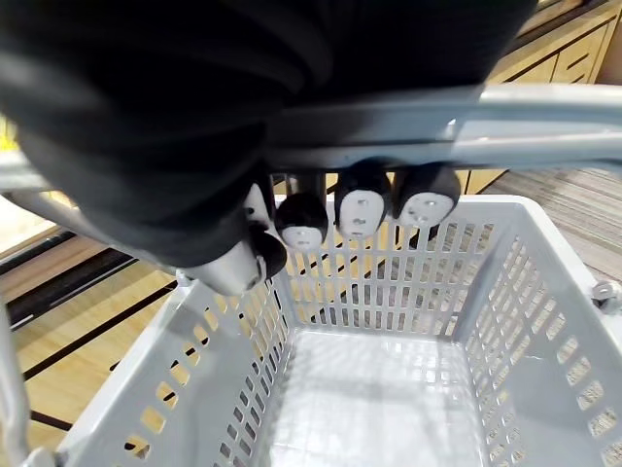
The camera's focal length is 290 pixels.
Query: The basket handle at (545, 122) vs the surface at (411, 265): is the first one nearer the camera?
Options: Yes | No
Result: Yes
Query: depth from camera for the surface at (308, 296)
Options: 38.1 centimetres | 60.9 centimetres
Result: 38.1 centimetres
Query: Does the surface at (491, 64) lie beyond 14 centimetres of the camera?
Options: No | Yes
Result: No
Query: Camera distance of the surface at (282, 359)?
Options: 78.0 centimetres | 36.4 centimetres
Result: 36.4 centimetres
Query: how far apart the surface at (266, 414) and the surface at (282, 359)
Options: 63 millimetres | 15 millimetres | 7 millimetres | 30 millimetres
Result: 63 millimetres
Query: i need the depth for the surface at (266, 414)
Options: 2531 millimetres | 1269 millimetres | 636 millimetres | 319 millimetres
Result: 319 millimetres
